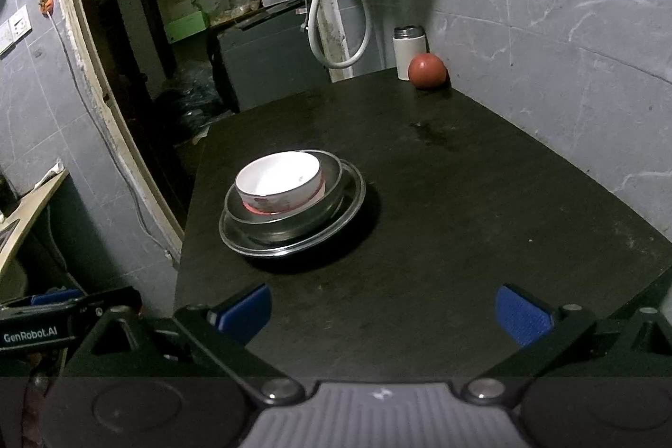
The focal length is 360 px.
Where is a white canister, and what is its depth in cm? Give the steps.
Position in the image: (409, 52)
Edge pixels: (394, 55), (427, 50)
Size in the image = √((427 - 394)² + (55 - 50)²) = 33 px
Physical size ≈ 6.7 cm
Depth = focal length × physical size / size in the image = 360 × 6.7 / 33 = 73.1 cm
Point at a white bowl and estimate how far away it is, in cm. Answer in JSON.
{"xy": [280, 181], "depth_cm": 33.2}
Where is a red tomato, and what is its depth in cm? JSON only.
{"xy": [428, 71], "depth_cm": 61.8}
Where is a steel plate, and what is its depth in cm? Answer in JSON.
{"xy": [356, 195], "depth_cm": 36.2}
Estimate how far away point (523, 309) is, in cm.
10.7
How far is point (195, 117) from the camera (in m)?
1.656
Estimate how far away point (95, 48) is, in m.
0.717
